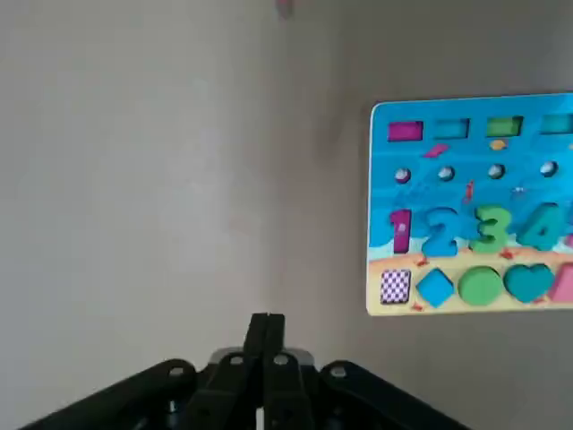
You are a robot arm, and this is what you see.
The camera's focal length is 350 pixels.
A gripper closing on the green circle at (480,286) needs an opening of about 0.04 metres.
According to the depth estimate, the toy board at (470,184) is 0.27 metres from the camera.
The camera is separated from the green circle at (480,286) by 0.29 metres.
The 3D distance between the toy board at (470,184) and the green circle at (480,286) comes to 0.09 metres.
